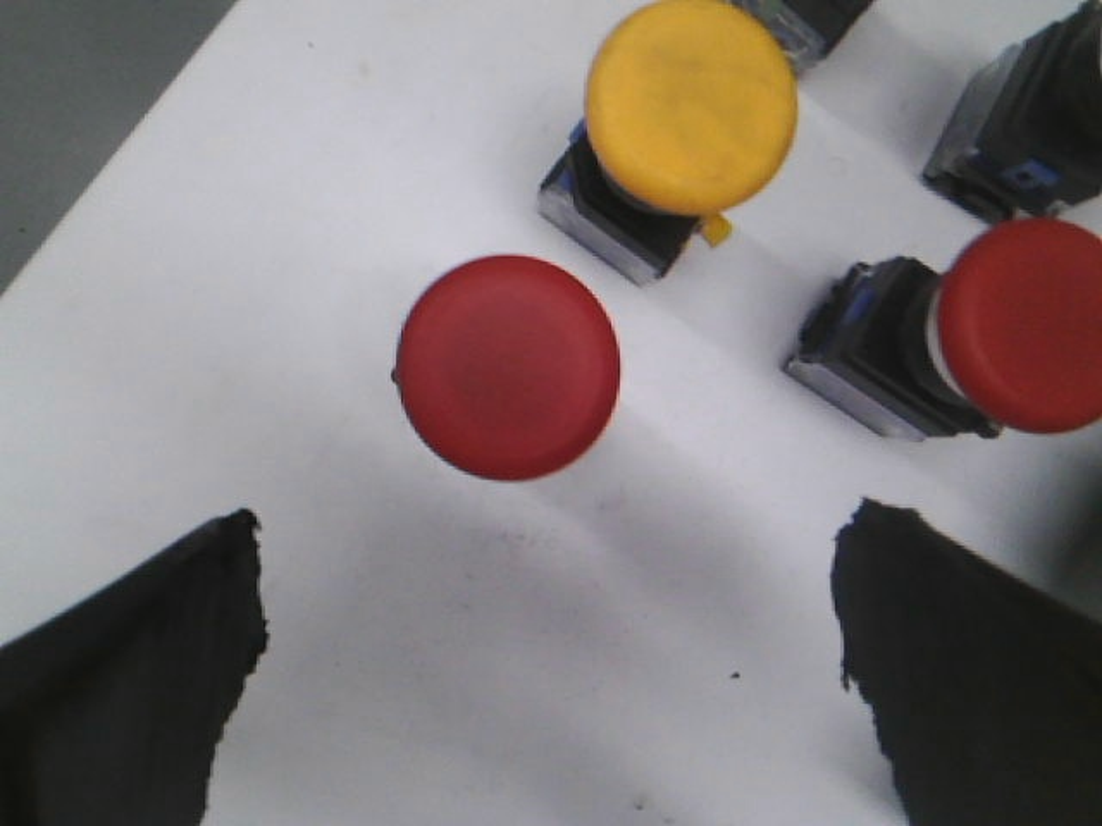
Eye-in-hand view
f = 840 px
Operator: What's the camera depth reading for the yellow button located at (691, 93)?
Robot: 5.8 inches.
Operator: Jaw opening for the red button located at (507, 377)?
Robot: 1.5 inches.
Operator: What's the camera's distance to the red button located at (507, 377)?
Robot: 5.6 inches.
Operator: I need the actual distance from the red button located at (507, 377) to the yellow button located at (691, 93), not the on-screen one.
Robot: 2.3 inches.
